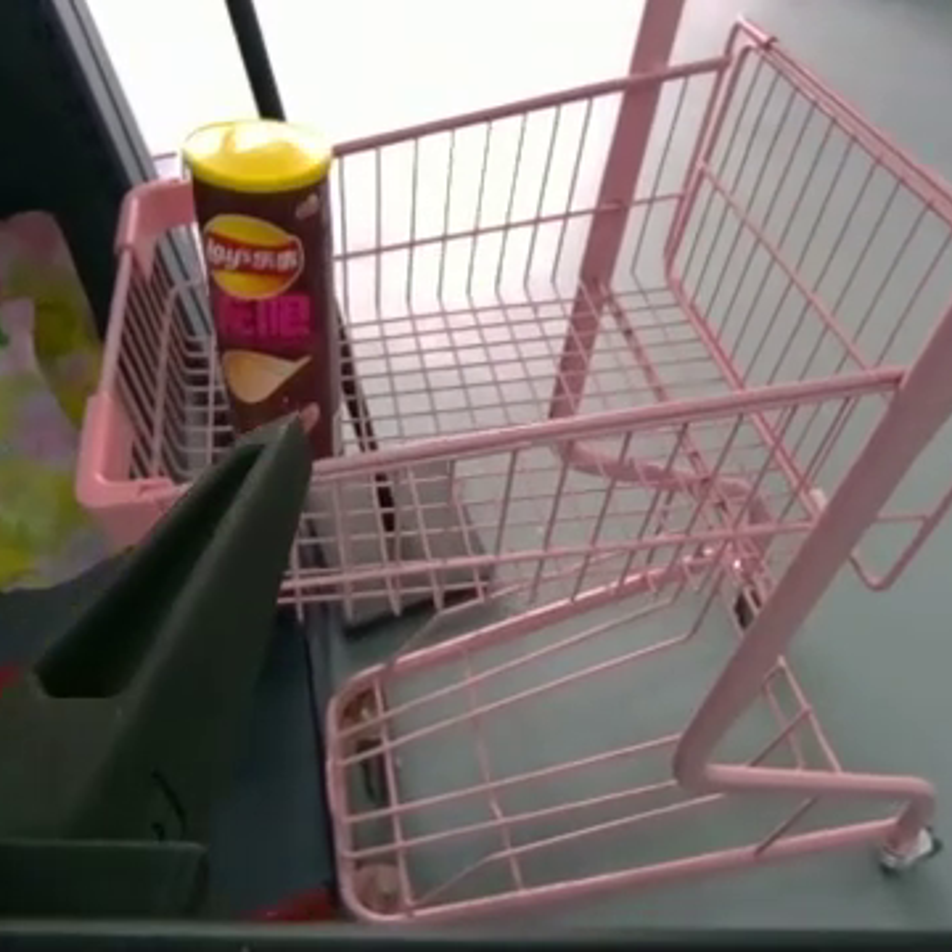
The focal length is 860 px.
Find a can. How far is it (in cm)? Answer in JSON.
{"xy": [260, 159], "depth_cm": 41.4}
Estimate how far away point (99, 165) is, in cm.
63.6
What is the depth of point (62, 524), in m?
0.60
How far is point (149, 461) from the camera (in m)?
0.47
